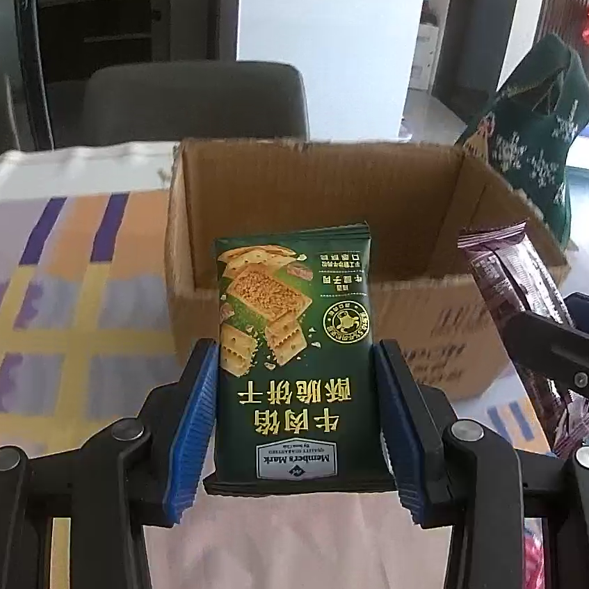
Question: Assuming grippers parked at each side edge of the image and the closer one picks things up, will the left gripper pick up the dark green bag at (527, 128)?
Answer: no

Question: Which side should I shove the dark green bag at (527, 128) from, left or right, so it slides out of the frame across the more distant side edge?
Answer: right

